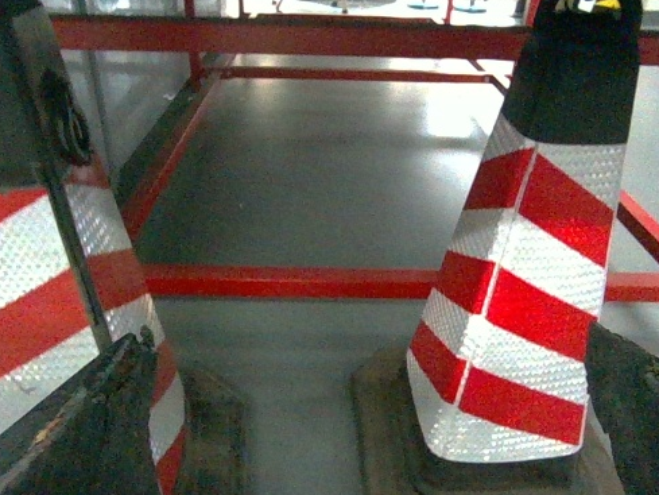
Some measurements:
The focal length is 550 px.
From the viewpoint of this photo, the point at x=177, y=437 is 68.5 centimeters away.
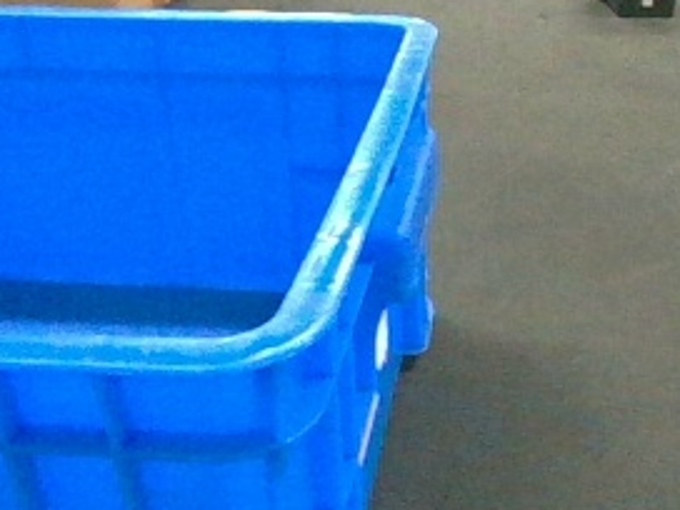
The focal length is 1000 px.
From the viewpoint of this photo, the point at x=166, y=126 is 55.9 centimeters away.
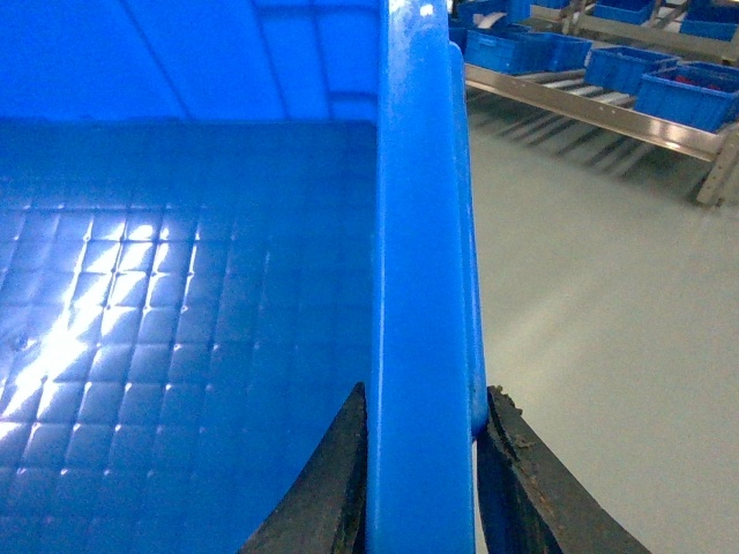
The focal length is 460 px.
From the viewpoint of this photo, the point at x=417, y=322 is 7.9 centimeters away.
